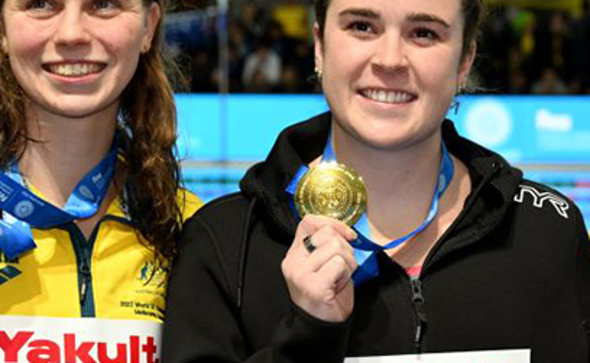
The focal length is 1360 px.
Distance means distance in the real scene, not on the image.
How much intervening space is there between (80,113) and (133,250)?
25cm

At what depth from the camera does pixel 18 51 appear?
2.35 meters

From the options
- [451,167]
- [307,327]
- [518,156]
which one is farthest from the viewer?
[518,156]

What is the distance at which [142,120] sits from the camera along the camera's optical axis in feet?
8.36

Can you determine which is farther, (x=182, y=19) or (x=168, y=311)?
(x=182, y=19)

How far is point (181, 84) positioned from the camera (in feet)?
9.15

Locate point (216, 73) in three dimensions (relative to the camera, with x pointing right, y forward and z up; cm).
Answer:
(-91, 1607, 126)

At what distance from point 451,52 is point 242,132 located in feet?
40.4

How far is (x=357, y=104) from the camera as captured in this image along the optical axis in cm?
220

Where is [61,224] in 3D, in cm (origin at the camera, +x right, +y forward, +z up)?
(-39, 232, -7)

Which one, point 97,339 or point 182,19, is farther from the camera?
point 182,19

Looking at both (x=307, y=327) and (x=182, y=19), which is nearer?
(x=307, y=327)

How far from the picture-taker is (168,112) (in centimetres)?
257

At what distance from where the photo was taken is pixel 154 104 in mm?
2555

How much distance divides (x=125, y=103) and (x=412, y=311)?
0.75m

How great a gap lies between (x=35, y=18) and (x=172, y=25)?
1342 centimetres

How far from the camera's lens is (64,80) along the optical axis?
2.32m

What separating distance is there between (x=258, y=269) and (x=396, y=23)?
0.45m

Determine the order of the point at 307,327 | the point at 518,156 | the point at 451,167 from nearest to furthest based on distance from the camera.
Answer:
the point at 307,327
the point at 451,167
the point at 518,156

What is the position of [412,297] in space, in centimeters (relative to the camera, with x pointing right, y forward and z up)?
(19, 216, -18)

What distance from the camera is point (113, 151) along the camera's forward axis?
2.48m

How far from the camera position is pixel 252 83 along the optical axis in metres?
15.9

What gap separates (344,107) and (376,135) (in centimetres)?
7
